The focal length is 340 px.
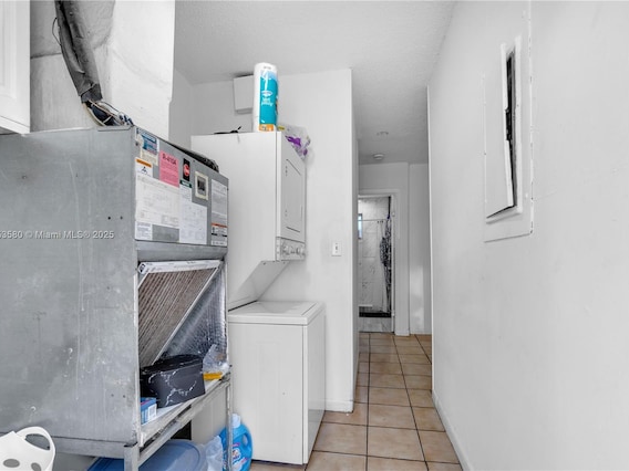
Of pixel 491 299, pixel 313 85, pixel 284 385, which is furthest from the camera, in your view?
pixel 313 85

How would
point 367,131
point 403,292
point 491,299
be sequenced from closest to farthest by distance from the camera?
point 491,299, point 367,131, point 403,292

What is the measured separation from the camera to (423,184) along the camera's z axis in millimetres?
5306

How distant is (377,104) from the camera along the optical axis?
11.0 ft

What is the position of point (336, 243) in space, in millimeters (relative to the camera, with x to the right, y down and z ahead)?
(178, 67, 2716)

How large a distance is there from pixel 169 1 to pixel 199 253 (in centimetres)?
114

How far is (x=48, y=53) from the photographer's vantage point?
1.17m

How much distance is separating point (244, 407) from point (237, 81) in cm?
245

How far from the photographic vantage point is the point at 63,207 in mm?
1002

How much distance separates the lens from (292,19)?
2171mm

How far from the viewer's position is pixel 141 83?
4.36 feet

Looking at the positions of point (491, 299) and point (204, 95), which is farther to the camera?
point (204, 95)

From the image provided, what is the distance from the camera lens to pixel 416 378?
3.32 meters

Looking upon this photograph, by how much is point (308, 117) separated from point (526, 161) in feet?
6.42

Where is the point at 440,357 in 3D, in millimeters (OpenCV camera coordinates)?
(951, 924, 2513)

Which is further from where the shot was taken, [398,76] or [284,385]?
[398,76]

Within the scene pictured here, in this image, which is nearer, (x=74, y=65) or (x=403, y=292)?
(x=74, y=65)

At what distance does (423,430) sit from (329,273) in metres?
1.30

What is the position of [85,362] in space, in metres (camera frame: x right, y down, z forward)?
(-0.65, 0.36, 0.99)

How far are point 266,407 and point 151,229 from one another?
141 centimetres

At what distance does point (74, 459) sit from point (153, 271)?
0.76m

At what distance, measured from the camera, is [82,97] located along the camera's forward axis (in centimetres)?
107

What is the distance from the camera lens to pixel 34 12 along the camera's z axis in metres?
1.18
